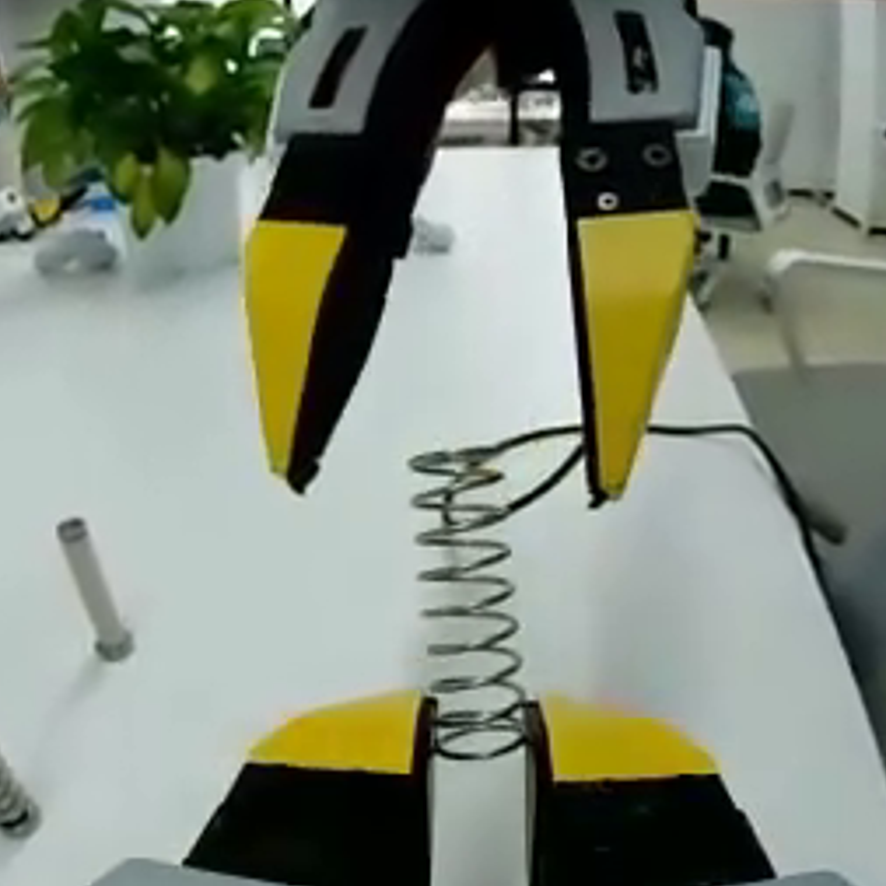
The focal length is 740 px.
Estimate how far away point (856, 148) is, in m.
4.16
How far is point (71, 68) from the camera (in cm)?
61.6
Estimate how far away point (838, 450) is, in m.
0.91
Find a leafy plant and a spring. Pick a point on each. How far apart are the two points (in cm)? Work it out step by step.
Leafy plant: at (141, 89), depth ≈ 63.5 cm
Spring: at (478, 691), depth ≈ 23.2 cm
Gap across the image ≈ 50.5 cm
Depth gap = 63.5 − 23.2 = 40.3 cm
Straight-line distance = √(gap across the image² + depth gap²) = √(50.5² + 40.3²) = 64.6 cm
